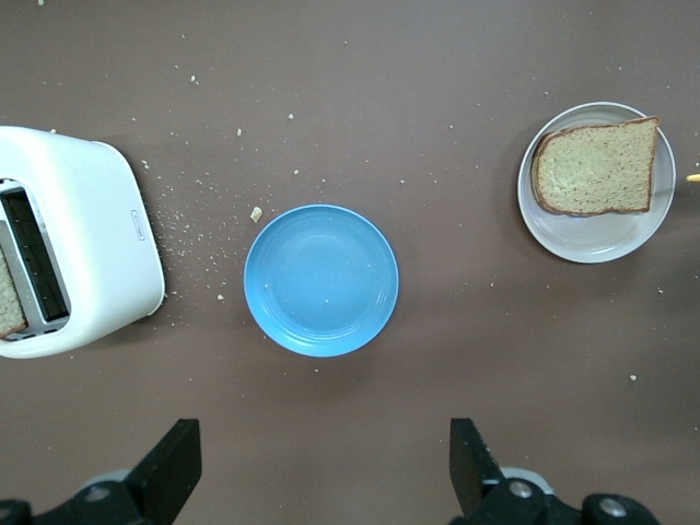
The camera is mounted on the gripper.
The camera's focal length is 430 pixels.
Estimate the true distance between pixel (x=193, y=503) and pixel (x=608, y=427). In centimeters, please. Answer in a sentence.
As the crow flies, pixel (x=193, y=503) to pixel (x=608, y=427) is 60.9 cm.
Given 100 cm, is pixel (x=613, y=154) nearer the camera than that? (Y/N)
Y
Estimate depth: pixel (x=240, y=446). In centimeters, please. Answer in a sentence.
Pixel (x=240, y=446) has a depth from the camera of 60.2 cm.
